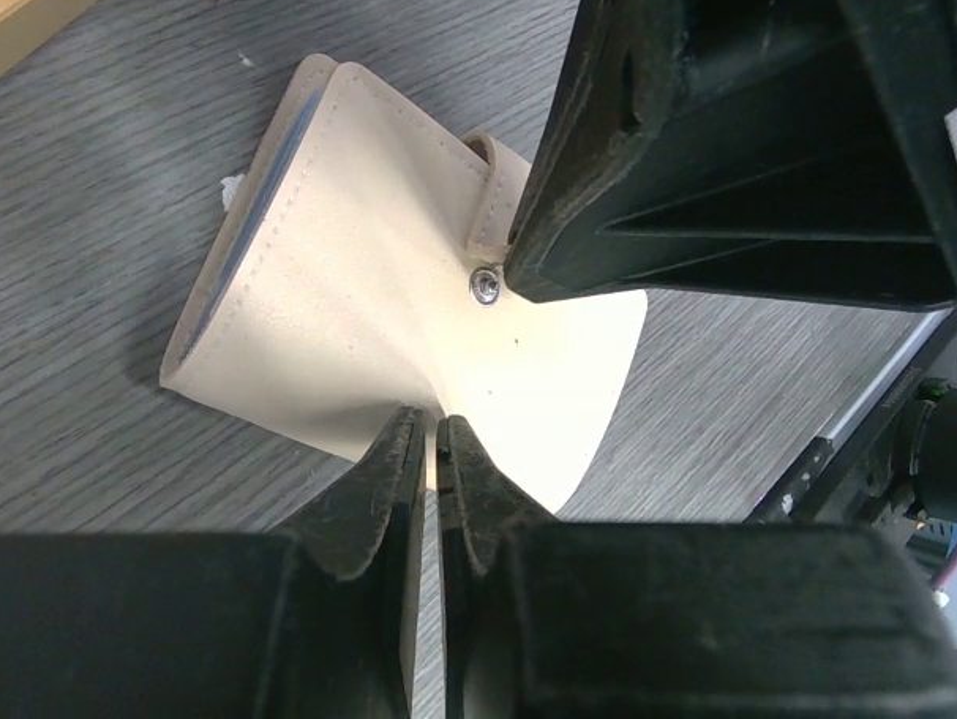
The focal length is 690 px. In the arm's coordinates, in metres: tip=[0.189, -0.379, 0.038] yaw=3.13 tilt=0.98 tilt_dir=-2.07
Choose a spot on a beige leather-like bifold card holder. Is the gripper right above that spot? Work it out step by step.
Beige leather-like bifold card holder: at (386, 316)
Spot straight below the gripper: (376, 413)
Error right in the image: about -0.012 m
Error up in the image: about 0.024 m
Image right, in the arm's axes = (cos(yaw), sin(yaw)) = (cos(3.13), sin(3.13)) = (-1.000, 0.012)
Image up, in the arm's axes = (-sin(yaw), cos(yaw)) = (-0.012, -1.000)
Move = error right * image right + error up * image up = -0.012 * (-1.000, 0.012) + 0.024 * (-0.012, -1.000) = (0.012, -0.024) m
Target = tip + move = (0.189, -0.379) + (0.012, -0.024) = (0.201, -0.403) m
Distance to move = sqrt(0.012^2 + (-0.024)^2) = 0.027 m
Lined up (within 0.02 m)? 0.027 >= 0.02, so no
